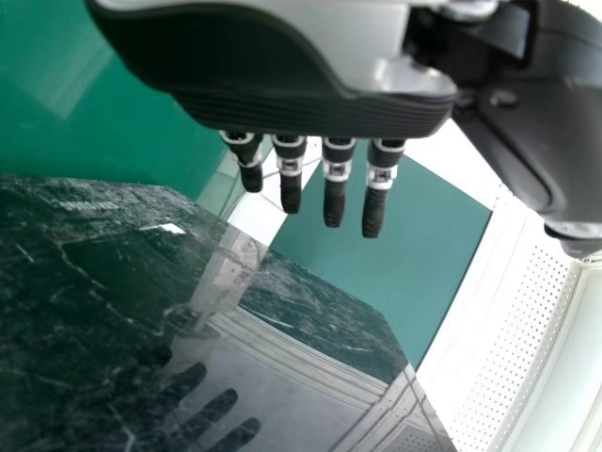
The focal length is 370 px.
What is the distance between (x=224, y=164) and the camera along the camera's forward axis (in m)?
0.616
